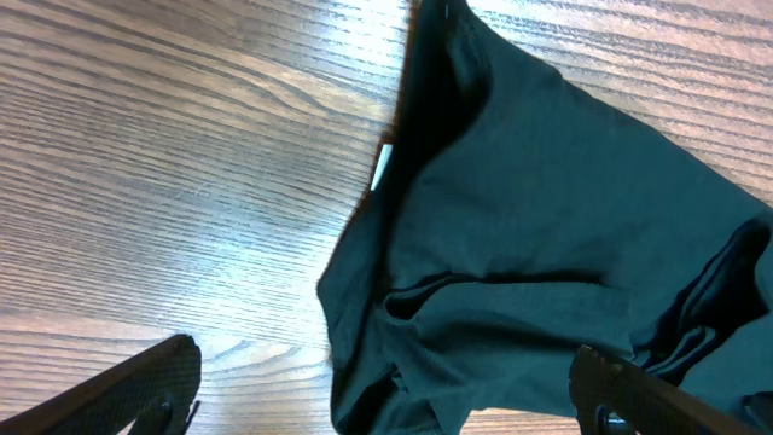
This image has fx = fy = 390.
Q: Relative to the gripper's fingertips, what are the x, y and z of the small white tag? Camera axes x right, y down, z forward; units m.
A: (-0.001, -0.067, 0.103)
